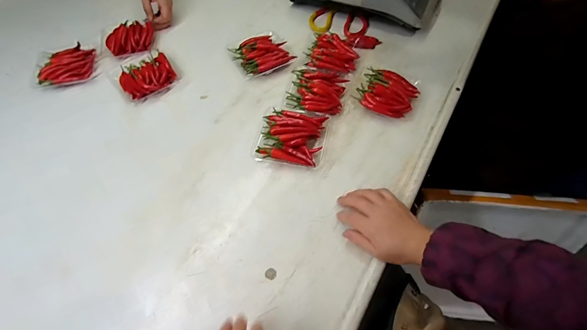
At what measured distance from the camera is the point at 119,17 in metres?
0.75

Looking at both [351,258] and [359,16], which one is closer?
[351,258]

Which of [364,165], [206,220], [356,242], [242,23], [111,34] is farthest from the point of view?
[242,23]

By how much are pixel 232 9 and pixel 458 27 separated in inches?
23.01

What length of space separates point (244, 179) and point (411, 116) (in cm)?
34.6

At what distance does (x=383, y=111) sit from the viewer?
0.58 metres

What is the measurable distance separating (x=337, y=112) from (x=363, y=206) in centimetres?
22.7

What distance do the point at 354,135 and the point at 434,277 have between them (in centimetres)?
27.6

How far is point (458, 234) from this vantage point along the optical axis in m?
0.38

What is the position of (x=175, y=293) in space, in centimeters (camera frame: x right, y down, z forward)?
(-16.6, 18.1, 42.5)

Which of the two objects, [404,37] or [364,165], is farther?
[404,37]

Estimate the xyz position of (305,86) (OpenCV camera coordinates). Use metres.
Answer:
(0.025, -0.157, 0.605)

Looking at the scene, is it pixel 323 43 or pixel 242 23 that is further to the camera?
pixel 242 23

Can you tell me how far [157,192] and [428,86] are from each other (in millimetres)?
563

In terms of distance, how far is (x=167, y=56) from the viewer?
0.67 meters

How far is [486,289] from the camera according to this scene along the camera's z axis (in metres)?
0.34

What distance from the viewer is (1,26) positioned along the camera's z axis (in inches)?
30.48

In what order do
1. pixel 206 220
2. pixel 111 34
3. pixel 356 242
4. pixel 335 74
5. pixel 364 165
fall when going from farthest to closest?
pixel 111 34 > pixel 335 74 > pixel 364 165 > pixel 206 220 > pixel 356 242

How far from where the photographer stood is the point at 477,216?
81.8cm

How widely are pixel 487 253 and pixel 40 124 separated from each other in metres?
0.78

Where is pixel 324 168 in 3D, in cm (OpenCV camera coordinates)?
(5.4, 0.6, 52.8)

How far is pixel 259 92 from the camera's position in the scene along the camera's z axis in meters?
0.63

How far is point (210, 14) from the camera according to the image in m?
0.82
